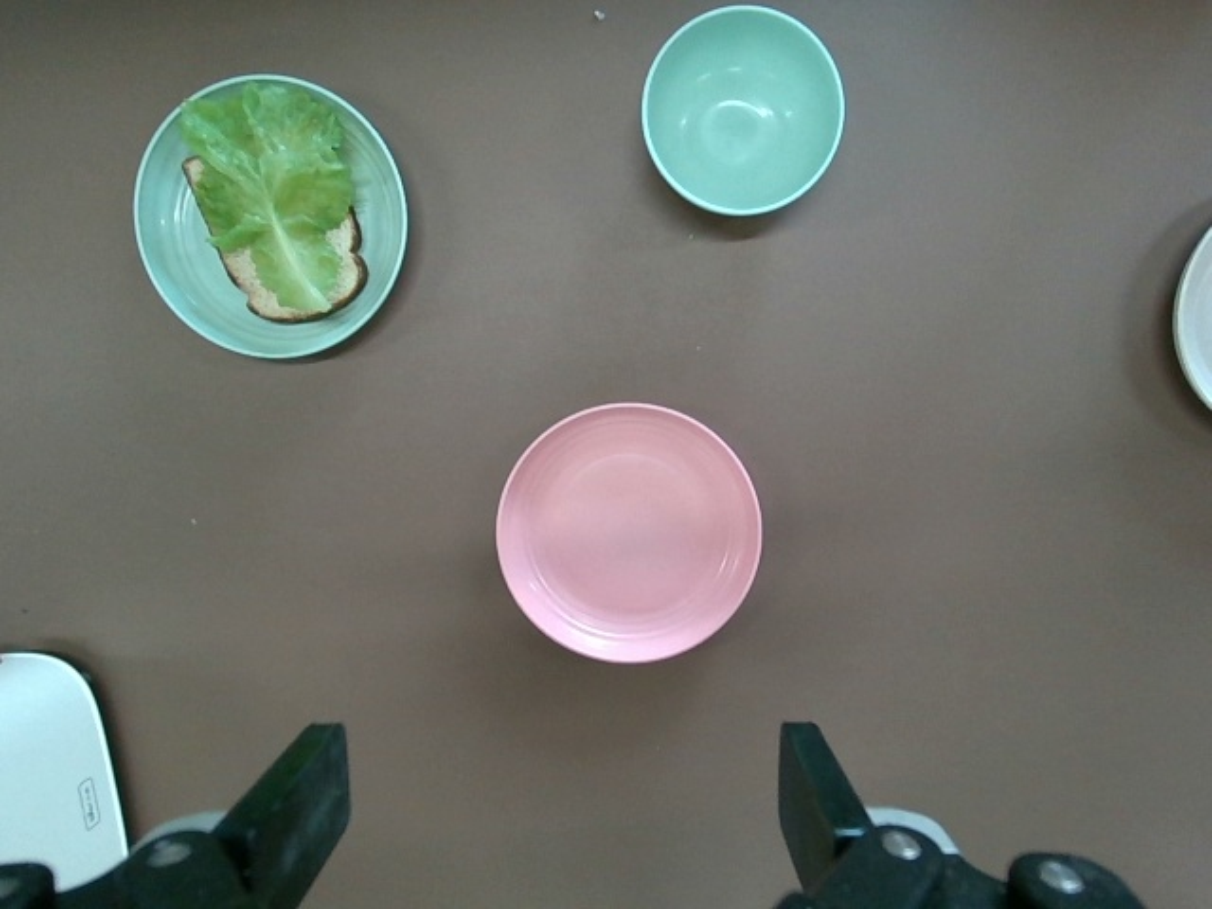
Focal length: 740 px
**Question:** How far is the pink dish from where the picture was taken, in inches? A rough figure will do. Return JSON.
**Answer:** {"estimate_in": 22}

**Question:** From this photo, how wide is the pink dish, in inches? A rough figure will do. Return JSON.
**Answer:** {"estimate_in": 8}

